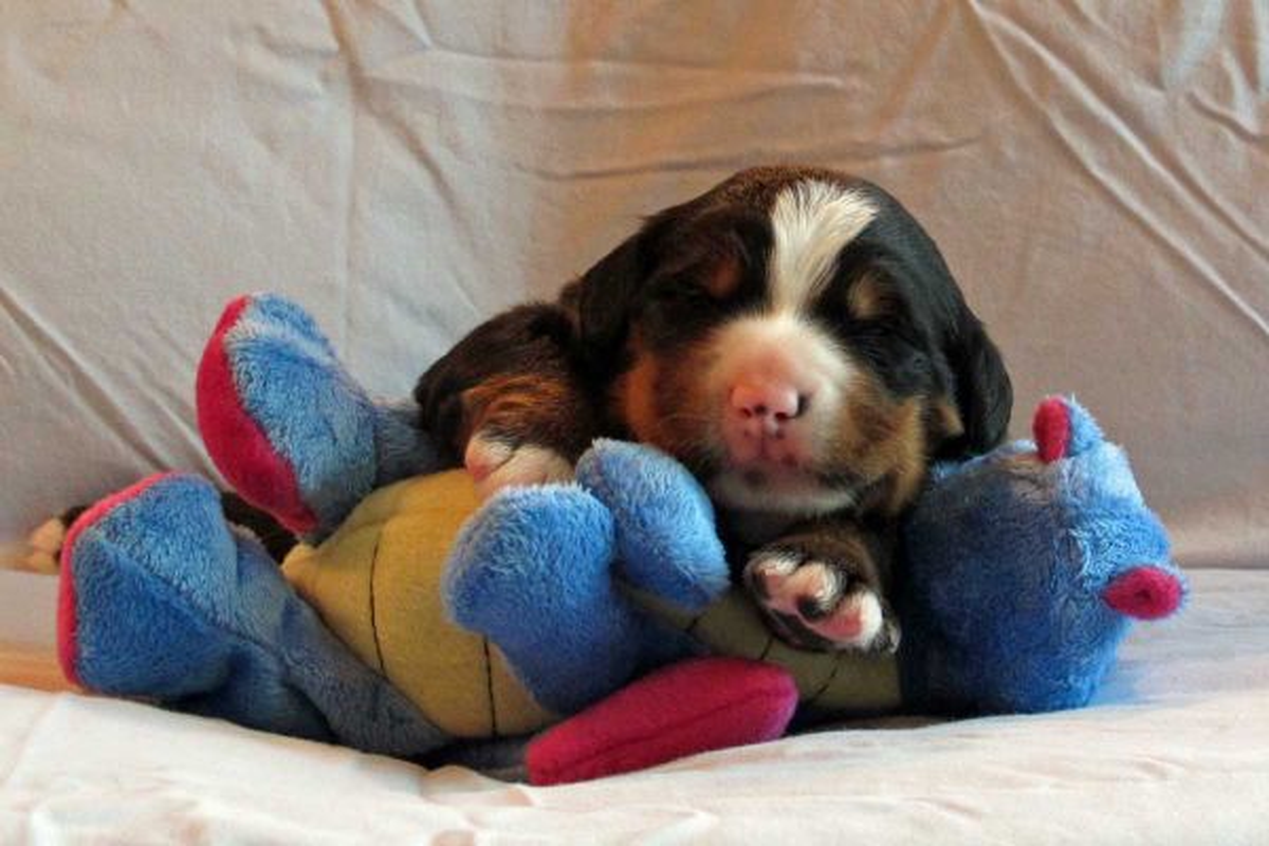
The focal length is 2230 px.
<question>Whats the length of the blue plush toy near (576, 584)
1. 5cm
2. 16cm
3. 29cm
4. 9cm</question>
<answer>3</answer>
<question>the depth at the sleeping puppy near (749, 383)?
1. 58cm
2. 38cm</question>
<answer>1</answer>
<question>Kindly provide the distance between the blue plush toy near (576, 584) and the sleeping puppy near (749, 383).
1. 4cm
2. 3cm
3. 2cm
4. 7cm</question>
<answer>4</answer>
